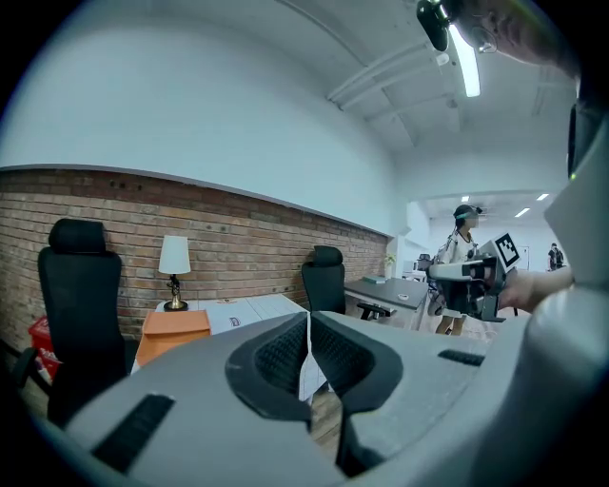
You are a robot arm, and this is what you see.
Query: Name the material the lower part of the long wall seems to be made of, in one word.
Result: Brick
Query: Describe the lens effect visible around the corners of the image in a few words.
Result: Fisheye distortion with dark corners
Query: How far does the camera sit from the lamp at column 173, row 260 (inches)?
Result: 20.8
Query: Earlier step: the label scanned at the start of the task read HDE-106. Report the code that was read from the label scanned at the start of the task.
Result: The scanned label read HDE-106.
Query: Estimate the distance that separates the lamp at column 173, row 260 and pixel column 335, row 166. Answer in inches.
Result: 55.7
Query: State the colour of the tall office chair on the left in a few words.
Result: Black
